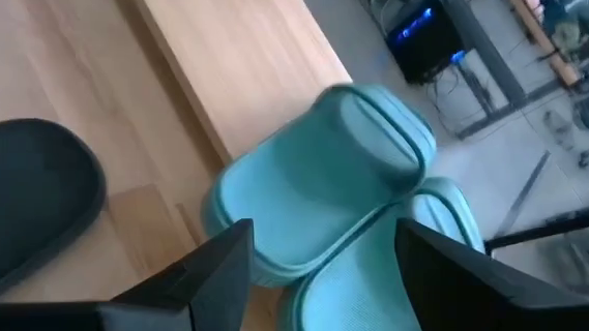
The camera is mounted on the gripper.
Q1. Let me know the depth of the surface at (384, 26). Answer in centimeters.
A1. 296.8

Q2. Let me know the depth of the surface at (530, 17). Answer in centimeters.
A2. 240.8

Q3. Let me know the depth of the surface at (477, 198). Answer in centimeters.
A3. 256.5

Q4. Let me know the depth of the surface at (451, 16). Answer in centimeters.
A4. 253.4

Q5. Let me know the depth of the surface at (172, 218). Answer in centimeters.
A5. 23.6

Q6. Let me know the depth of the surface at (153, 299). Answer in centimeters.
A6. 5.8

